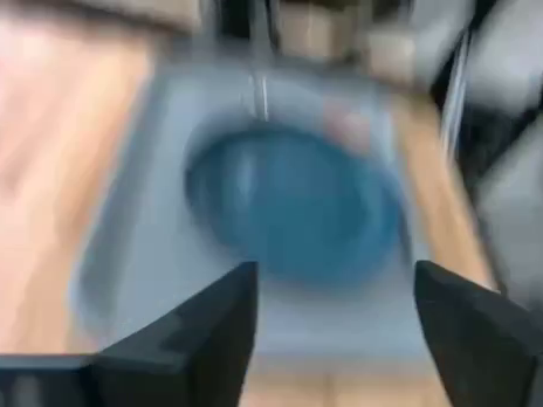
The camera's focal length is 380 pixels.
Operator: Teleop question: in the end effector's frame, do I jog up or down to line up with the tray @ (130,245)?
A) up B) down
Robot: B
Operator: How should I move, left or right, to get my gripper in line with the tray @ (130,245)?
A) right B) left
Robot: B
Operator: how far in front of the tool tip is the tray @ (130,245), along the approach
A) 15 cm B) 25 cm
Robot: B
